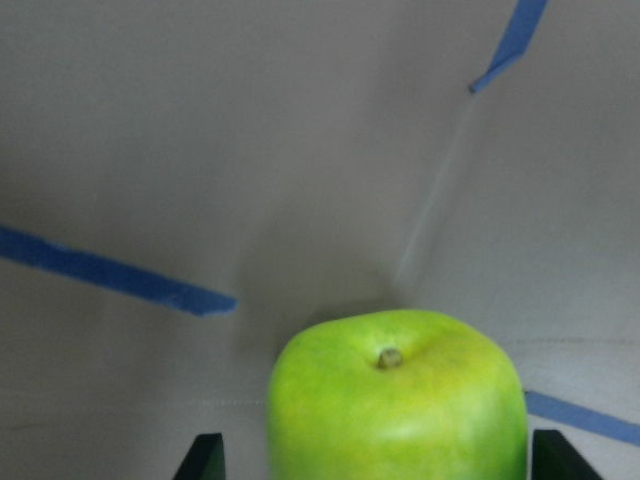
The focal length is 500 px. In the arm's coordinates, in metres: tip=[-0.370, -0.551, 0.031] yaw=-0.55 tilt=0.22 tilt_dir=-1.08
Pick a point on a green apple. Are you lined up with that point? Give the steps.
Green apple: at (399, 416)
Spot straight below the gripper: (374, 442)
Offset right in the image ≈ 0.000 m
Offset up in the image ≈ 0.022 m
Image right, in the arm's axes = (cos(yaw), sin(yaw)) = (cos(-0.55), sin(-0.55)) = (0.853, -0.523)
Image up, in the arm's axes = (-sin(yaw), cos(yaw)) = (0.523, 0.853)
Move = offset right × image right + offset up × image up = 0.000 × (0.853, -0.523) + 0.022 × (0.523, 0.853) = (0.012, 0.019) m
Goal = tip + move = (-0.370, -0.551) + (0.012, 0.019) = (-0.358, -0.532) m
Length of the move = √(0.012² + 0.019²) = 0.022 m
Lined up (within 0.02 m)? 0.022 ≥ 0.02, so no
